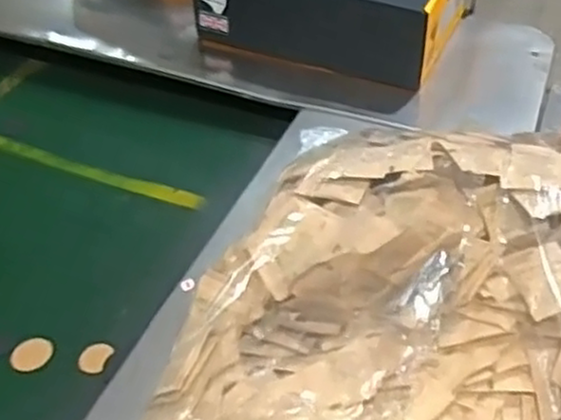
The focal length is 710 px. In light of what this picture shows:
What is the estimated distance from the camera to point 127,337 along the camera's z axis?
2.174 ft

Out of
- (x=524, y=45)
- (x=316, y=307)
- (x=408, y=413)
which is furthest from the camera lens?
(x=524, y=45)

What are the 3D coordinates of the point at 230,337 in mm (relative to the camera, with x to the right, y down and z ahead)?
(-37, 97, 584)

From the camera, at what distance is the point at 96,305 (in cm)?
69.2

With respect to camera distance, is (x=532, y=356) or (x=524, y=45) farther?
(x=524, y=45)

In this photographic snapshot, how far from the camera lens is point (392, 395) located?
515 millimetres

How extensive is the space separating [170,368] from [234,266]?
9.0 centimetres

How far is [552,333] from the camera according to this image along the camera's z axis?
522 mm

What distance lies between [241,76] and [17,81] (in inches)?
11.61

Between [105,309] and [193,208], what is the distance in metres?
0.15

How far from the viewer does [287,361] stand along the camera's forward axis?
55.8 centimetres

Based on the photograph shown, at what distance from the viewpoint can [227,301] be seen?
0.59m

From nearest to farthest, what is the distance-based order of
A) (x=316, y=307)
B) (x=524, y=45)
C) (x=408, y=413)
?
(x=408, y=413) → (x=316, y=307) → (x=524, y=45)

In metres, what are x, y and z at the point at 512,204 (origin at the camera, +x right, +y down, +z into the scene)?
(0.192, -0.004, 0.577)

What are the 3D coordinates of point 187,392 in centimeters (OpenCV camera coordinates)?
(-6.4, 13.0, 54.9)

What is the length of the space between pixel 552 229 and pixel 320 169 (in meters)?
0.21

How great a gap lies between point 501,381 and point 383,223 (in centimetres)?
15.6

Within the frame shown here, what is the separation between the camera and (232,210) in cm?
73.0

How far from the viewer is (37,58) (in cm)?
99.3

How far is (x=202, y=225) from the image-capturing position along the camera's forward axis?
737mm

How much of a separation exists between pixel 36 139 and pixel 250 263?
1.787 feet

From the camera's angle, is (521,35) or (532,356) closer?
(532,356)
